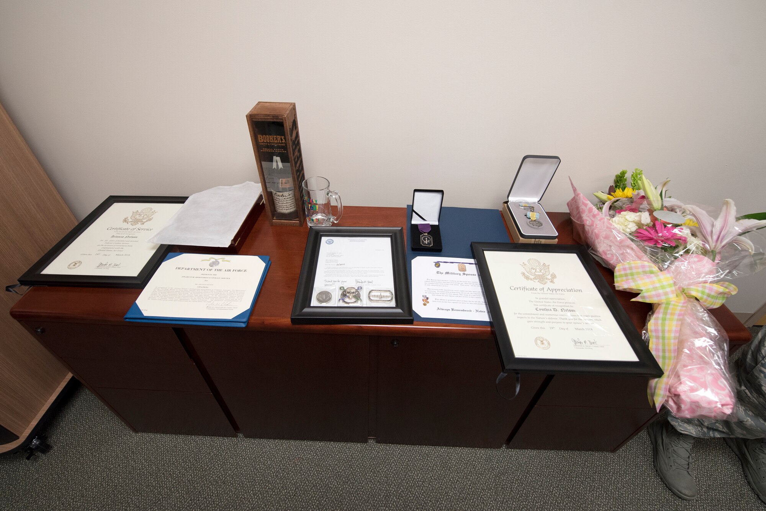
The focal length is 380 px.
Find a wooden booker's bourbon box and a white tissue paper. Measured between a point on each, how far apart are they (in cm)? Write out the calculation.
Wooden booker's bourbon box: at (279, 160), depth ≈ 97.4 cm
White tissue paper: at (210, 216), depth ≈ 102.9 cm
Offset in the image plane ≈ 24.7 cm
Depth offset = 102.9 - 97.4 = 5.5 cm
Straight-line distance = √(offset in the image plane² + depth offset²) = √(24.7² + 5.5²) = 25.3 cm
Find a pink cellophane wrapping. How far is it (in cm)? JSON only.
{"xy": [695, 331], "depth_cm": 82.0}
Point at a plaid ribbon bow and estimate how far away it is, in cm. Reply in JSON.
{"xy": [665, 311], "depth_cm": 80.9}
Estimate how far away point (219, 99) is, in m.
1.063
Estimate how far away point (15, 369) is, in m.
1.146
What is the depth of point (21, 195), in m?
1.105
